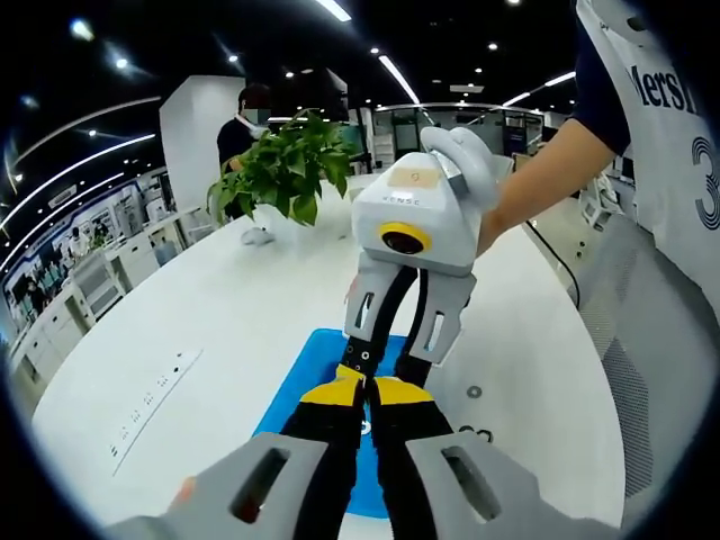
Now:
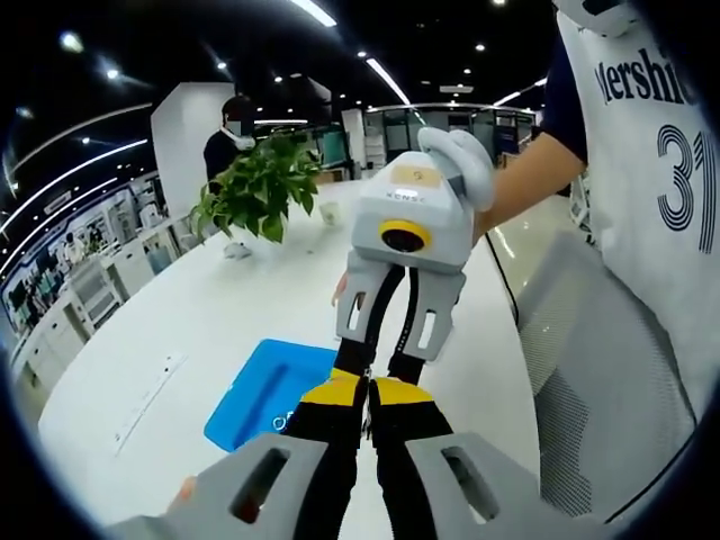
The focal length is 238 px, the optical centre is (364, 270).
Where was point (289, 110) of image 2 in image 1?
[299, 108]
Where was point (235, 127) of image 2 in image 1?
[252, 115]
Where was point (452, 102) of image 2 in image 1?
[462, 102]
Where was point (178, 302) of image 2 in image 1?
[189, 291]
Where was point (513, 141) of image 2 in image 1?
[522, 141]
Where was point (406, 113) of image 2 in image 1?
[416, 112]
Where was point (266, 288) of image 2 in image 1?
[297, 274]
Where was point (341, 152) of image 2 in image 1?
[359, 145]
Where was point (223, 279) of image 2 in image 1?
[240, 268]
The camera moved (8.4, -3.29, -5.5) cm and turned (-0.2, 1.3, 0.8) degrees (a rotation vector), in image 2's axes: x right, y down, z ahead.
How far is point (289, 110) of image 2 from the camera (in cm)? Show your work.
In image 1: (299, 108)
Lens distortion: too large to triangulate
Depth by eye ≈ 409.3 cm
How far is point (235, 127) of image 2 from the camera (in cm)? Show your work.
In image 1: (252, 115)
Lens distortion: too large to triangulate
Depth by eye ≈ 111.4 cm
